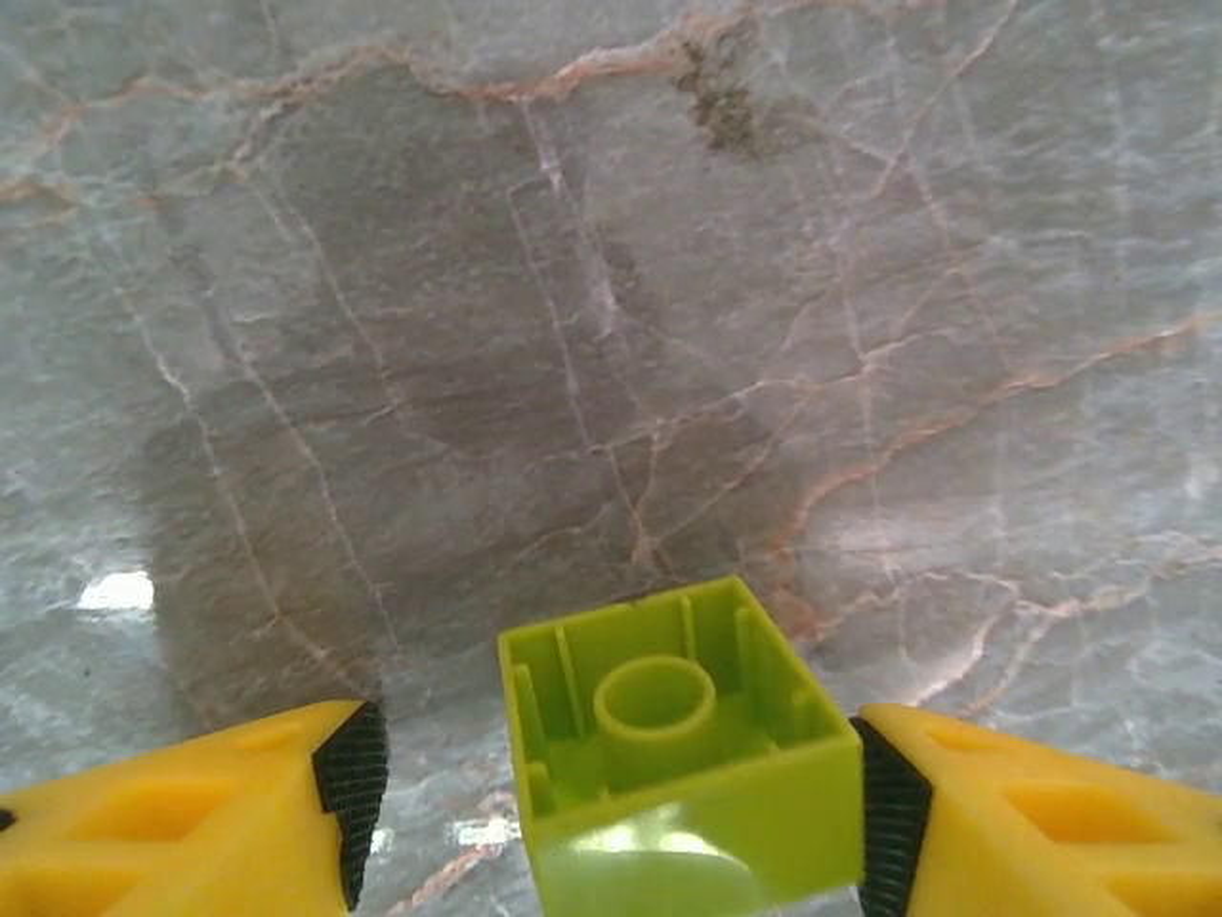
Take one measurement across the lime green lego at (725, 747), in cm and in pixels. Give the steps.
Actual size ≈ 3.2 cm
Edges: (517, 776), (853, 730)
Size in pixels = √((853 - 517)² + (776 - 730)²) = 339 px
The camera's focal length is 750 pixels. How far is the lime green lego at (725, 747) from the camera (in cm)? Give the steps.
Distance from the camera = focal length × actual size / size in pixels = 750 × 3.2 / 339 = 7.1 cm
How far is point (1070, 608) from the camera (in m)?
0.111
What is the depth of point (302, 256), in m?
0.074
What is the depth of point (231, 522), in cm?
8.2
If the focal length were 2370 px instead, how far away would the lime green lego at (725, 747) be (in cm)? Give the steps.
Distance from the camera = focal length × actual size / size in pixels = 2370 × 3.2 / 339 = 22.4 cm
